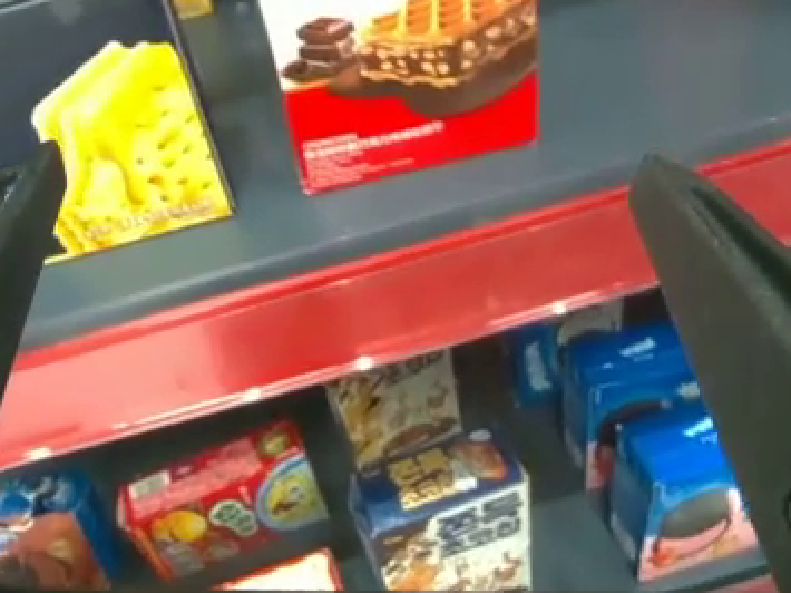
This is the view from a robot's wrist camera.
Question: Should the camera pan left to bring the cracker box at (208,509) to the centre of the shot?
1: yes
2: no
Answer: 1

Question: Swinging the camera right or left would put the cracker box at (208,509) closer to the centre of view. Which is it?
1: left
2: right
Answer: 1

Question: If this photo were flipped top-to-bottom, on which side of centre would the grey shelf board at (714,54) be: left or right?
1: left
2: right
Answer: 2

